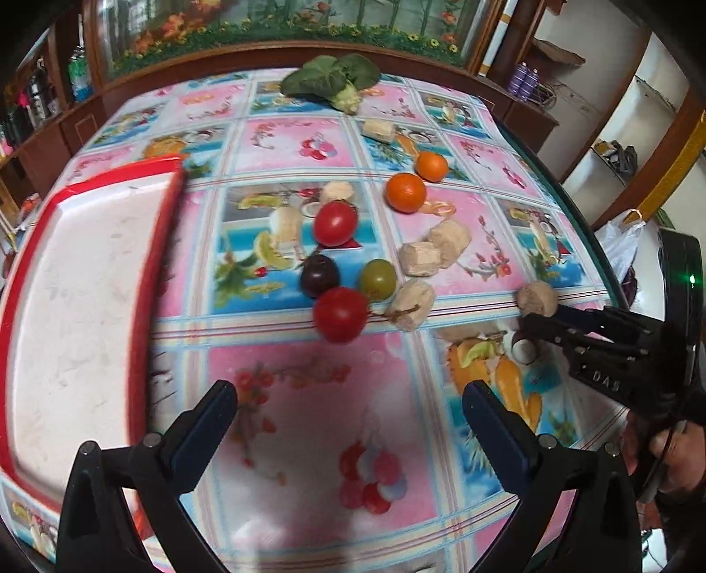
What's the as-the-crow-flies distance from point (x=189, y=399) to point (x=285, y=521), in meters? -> My estimate is 0.088 meters.
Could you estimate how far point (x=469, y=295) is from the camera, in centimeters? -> It's about 19.5 centimeters away.
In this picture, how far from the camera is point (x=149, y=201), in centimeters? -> Roughly 18.8 centimeters.
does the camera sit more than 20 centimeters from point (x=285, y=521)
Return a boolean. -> false
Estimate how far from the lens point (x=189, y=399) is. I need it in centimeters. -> It's about 13.0 centimeters away.
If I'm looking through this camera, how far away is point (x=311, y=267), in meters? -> Approximately 0.158 meters.
